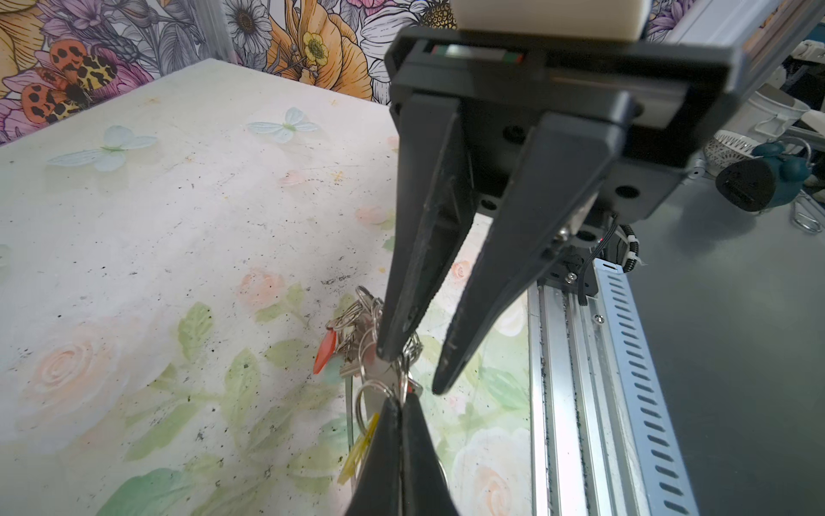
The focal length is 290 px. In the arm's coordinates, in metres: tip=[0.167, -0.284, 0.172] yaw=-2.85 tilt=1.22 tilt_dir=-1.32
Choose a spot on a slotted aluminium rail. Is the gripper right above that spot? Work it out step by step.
Slotted aluminium rail: at (575, 357)
Going straight down, the gripper lands at: (377, 486)
Gap right in the image: about 0.202 m
Gap up in the image: about 0.100 m
Image right, in the arm's axes = (cos(yaw), sin(yaw)) = (cos(-2.85), sin(-2.85)) = (-0.958, -0.287)
Image up, in the arm's axes = (-sin(yaw), cos(yaw)) = (0.287, -0.958)
Move = gap right * image right + gap up * image up = 0.202 * (-0.958, -0.287) + 0.100 * (0.287, -0.958) = (-0.165, -0.154) m
New position = tip + move = (0.167, -0.284) + (-0.165, -0.154) = (0.002, -0.438) m
Distance to move = sqrt((-0.165)^2 + (-0.154)^2) = 0.226 m
Lined up (within 0.02 m)? 0.226 >= 0.02, so no
